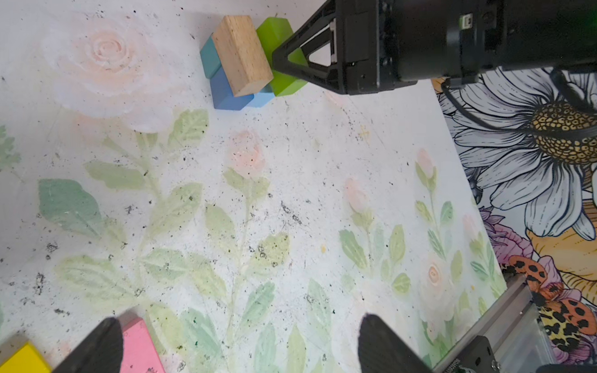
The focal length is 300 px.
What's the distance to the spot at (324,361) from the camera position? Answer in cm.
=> Roughly 31.5 centimetres
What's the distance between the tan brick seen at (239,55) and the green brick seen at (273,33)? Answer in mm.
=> Roughly 41 millimetres
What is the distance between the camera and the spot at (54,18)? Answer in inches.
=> Roughly 8.1 inches
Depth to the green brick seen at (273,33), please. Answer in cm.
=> Roughly 26.7 centimetres
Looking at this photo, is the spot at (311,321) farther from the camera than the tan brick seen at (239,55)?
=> Yes
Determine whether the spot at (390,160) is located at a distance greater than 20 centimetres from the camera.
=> Yes
